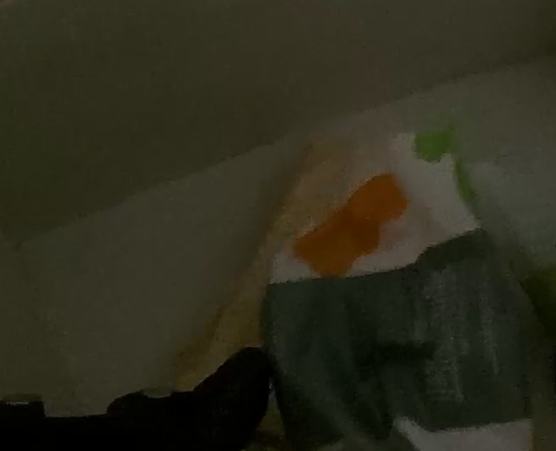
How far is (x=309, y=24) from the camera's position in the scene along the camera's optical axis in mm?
211

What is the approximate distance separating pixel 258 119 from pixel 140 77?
0.060m

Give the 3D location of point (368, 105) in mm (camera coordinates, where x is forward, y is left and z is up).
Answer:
(266, -38, 51)

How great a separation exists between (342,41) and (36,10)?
0.374 ft

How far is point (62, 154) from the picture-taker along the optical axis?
20.5 centimetres

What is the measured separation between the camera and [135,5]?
172mm

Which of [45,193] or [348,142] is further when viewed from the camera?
[348,142]

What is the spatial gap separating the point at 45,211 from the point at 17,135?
42 millimetres

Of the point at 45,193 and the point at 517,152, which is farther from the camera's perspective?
the point at 517,152

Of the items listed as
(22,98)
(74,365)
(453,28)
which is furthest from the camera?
(453,28)

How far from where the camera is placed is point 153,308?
0.743 ft

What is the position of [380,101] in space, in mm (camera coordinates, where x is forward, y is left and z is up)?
(269, -44, 54)

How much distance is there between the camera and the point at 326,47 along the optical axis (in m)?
0.224

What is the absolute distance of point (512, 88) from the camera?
0.279 m

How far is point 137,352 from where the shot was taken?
0.219 meters

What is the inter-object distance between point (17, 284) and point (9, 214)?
0.027 m

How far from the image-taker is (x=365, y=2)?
212 millimetres
